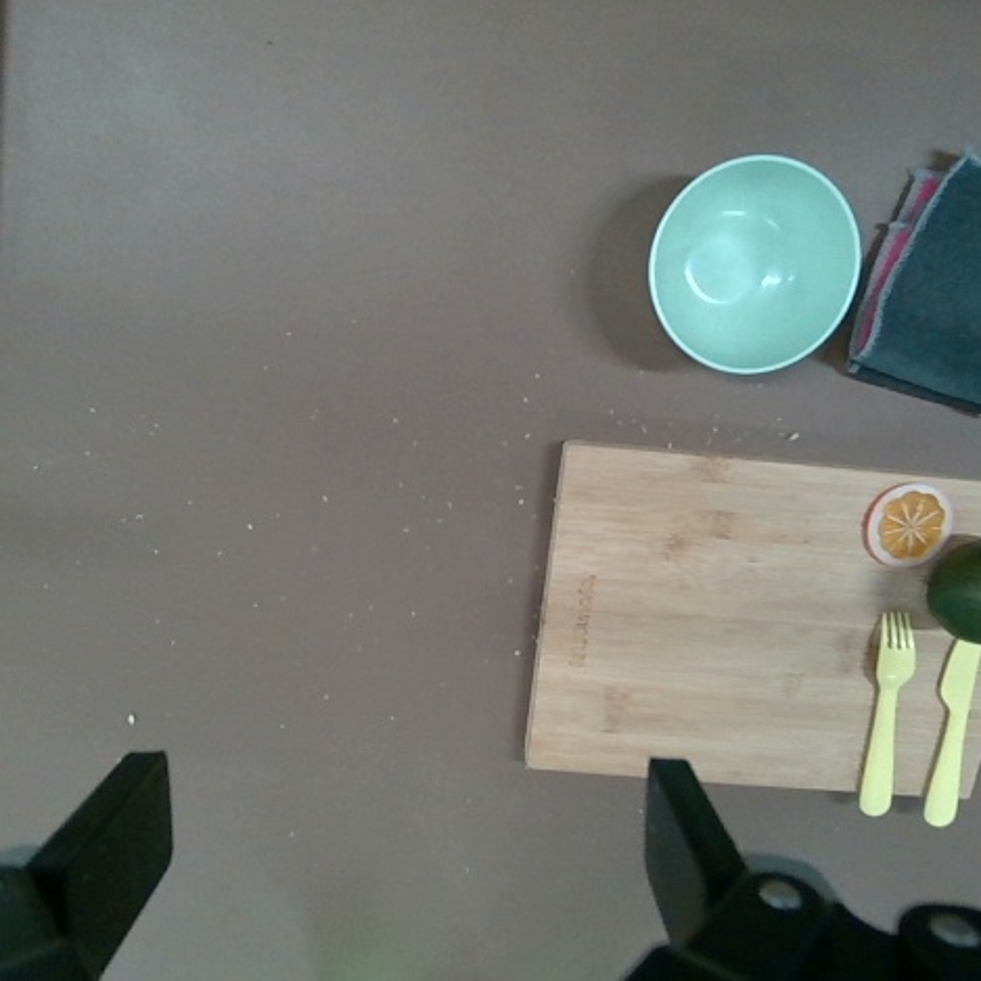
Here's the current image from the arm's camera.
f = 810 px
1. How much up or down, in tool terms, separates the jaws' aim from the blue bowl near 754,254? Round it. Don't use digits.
sixteen centimetres up
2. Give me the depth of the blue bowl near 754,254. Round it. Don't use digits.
forty-nine centimetres
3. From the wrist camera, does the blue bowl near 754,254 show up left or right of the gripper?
right
